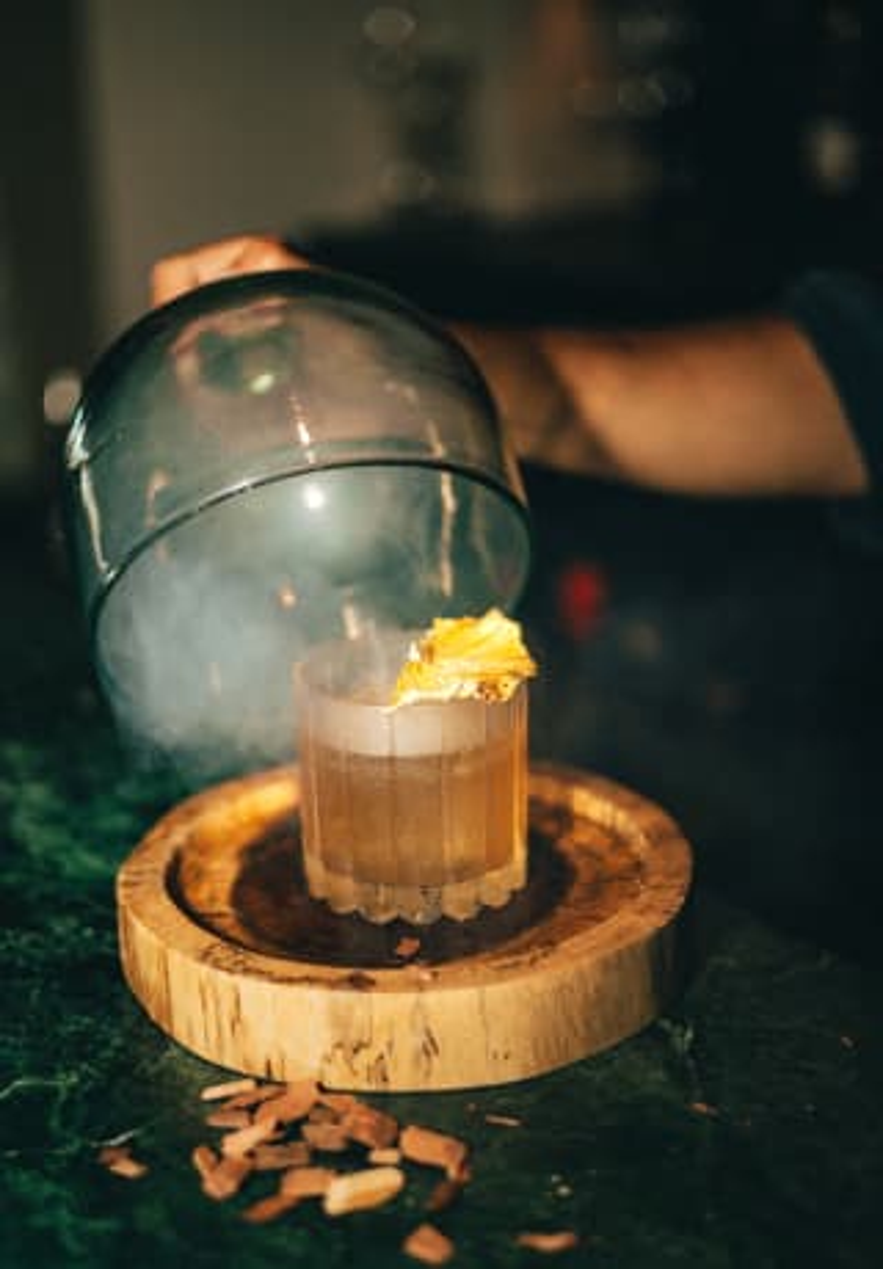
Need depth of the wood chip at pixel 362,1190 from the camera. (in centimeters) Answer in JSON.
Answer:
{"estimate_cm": 70.4}
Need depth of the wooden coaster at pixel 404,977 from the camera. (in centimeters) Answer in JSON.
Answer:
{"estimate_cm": 76.5}
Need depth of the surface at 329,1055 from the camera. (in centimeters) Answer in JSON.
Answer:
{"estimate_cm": 76.0}
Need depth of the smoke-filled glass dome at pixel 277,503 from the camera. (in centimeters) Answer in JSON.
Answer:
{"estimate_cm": 88.5}
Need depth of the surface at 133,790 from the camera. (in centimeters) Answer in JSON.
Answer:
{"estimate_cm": 99.3}
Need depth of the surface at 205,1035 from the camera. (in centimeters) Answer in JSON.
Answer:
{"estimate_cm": 77.7}
